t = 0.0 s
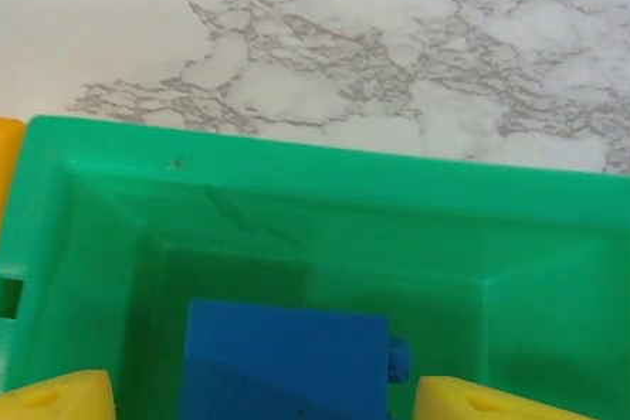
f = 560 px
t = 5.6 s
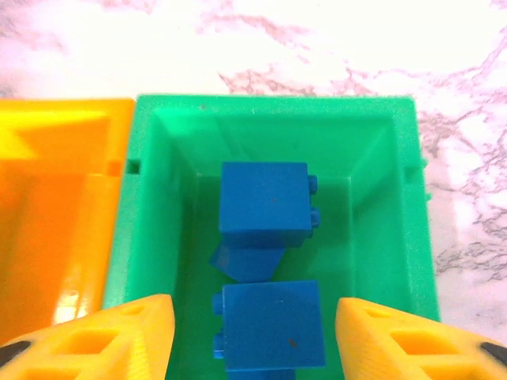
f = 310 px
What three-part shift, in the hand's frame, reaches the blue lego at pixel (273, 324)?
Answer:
Approximately 0.7 cm to the right, 2.4 cm down and 1.8 cm forward.
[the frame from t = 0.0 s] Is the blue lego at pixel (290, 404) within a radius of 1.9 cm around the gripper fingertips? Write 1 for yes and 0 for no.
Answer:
1
